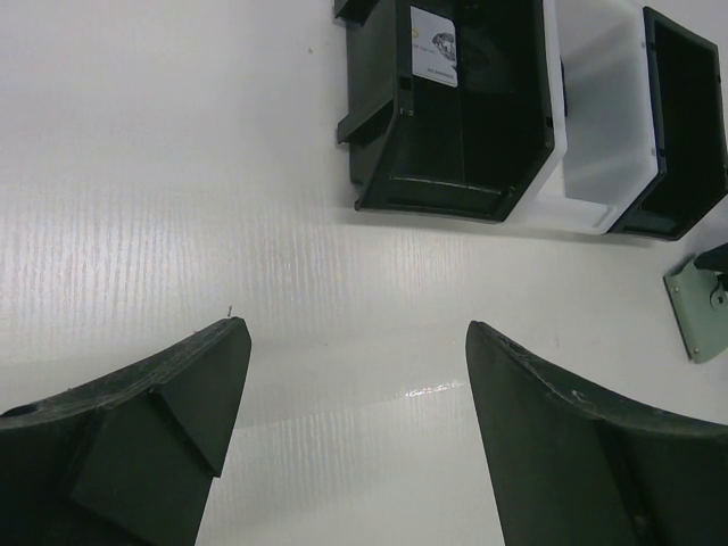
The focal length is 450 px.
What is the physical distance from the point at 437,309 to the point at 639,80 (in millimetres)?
248

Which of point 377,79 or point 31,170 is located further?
point 377,79

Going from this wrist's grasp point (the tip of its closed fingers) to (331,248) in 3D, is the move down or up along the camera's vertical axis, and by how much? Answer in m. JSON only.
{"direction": "up", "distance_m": 0.035}

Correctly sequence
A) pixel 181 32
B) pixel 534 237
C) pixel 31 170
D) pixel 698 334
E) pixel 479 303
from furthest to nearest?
pixel 698 334
pixel 534 237
pixel 479 303
pixel 181 32
pixel 31 170

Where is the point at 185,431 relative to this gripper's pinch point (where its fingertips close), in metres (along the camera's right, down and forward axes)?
(-0.037, 0.018, -0.050)

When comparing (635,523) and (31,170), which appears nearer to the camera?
(635,523)

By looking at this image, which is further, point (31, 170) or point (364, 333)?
point (364, 333)

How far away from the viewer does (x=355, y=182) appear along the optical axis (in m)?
0.295

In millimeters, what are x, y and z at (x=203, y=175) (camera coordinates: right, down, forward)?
(-95, -58, 253)

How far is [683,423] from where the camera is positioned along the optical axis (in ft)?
0.215

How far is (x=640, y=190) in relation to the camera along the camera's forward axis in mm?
352

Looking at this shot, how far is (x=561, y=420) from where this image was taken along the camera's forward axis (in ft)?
0.239

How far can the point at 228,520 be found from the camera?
242mm

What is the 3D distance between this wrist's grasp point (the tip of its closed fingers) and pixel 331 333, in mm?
136

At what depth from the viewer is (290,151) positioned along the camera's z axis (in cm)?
28.0

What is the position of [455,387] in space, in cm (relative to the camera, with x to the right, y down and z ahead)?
(6.3, 8.0, 32.6)

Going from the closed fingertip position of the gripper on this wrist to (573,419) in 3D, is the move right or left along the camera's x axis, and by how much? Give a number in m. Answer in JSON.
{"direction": "right", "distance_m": 0.037}

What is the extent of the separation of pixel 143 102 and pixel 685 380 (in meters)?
0.562

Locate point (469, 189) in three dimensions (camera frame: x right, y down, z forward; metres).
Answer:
(0.065, -0.057, 0.290)

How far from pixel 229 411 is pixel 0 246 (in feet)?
0.531

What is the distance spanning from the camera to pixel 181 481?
0.320 ft

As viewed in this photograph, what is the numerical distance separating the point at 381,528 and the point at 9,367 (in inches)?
8.98

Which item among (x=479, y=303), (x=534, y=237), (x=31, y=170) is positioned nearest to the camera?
(x=31, y=170)

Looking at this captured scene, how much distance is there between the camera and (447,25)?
35.0cm

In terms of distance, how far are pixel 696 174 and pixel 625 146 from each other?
121 millimetres

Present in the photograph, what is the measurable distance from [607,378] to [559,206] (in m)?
0.186

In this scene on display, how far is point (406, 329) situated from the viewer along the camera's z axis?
1.017 ft
